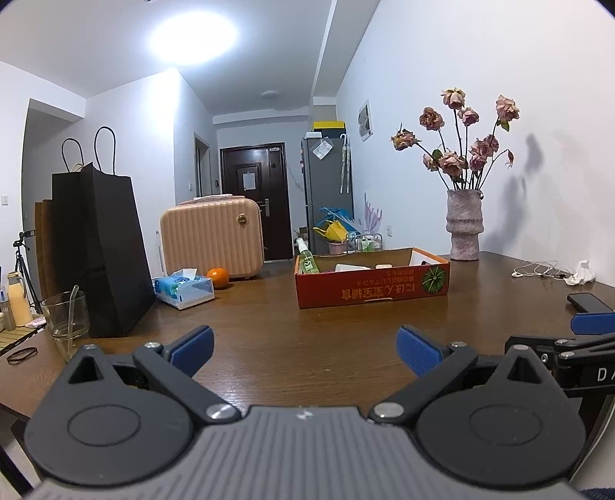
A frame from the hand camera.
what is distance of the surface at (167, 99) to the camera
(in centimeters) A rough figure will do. 249 cm
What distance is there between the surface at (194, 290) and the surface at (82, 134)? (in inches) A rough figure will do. 134 in
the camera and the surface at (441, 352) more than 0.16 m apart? No
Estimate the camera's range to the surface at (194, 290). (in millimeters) 598 mm
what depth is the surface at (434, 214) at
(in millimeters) 1434 mm
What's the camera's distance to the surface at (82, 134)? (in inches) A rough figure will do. 95 in
